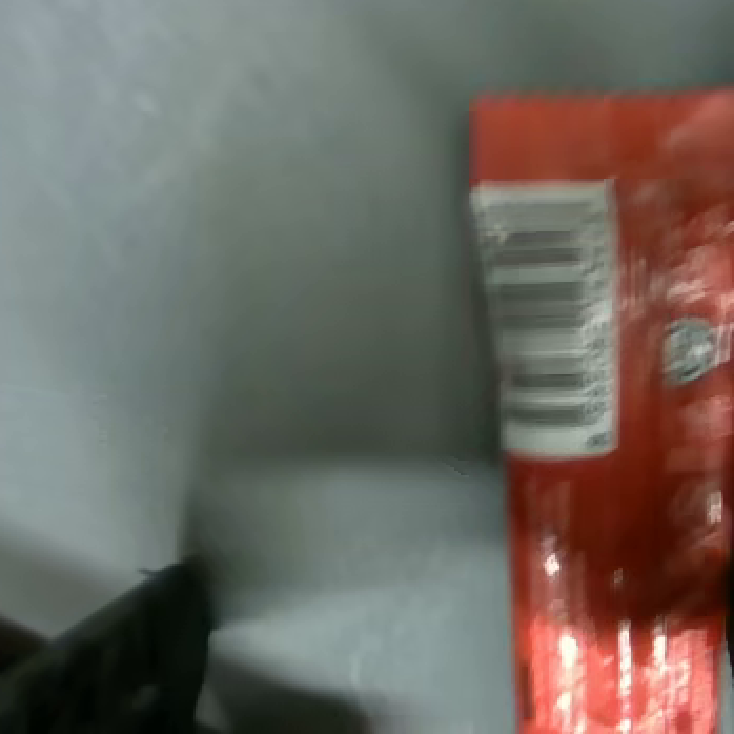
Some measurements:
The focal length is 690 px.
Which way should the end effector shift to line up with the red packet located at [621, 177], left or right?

Right for the red packet located at [621, 177].

